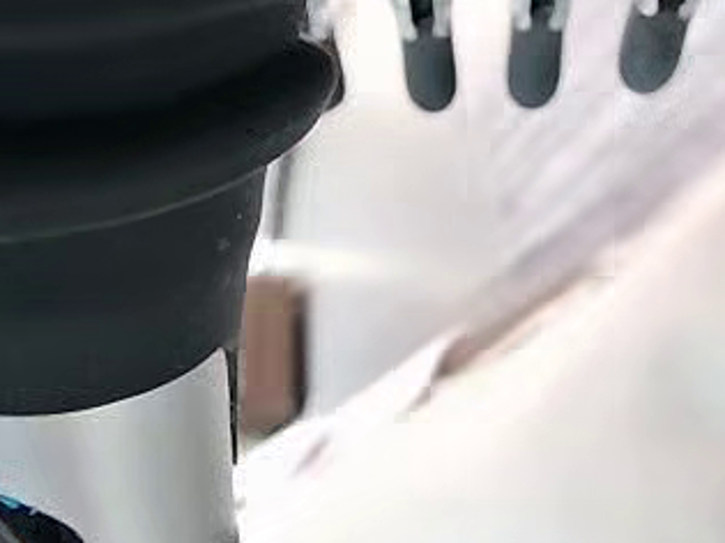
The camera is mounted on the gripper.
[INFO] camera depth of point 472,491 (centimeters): 44.9
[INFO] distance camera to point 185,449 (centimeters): 7.6
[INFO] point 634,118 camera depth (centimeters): 98.8
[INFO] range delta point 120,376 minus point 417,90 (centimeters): -10.0
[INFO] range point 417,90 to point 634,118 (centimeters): 92.0
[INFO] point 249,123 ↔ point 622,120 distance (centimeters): 104.5
